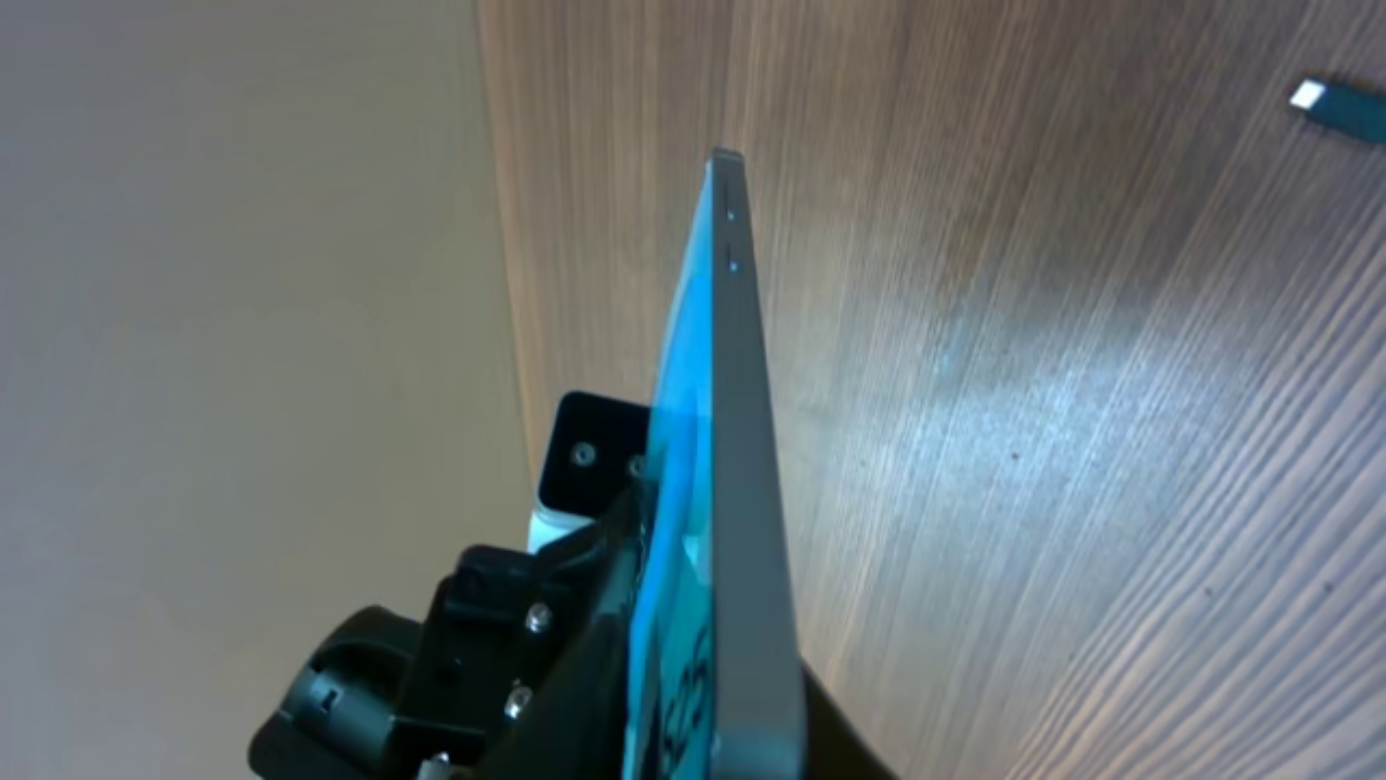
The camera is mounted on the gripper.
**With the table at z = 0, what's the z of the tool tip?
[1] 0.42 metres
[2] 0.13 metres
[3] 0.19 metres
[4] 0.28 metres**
4

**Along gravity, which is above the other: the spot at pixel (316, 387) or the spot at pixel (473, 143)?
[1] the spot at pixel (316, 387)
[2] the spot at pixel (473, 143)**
1

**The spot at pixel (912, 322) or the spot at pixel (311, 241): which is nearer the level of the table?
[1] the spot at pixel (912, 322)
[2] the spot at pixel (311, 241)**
1

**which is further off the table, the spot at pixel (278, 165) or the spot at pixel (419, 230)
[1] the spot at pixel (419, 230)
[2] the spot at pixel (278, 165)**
2

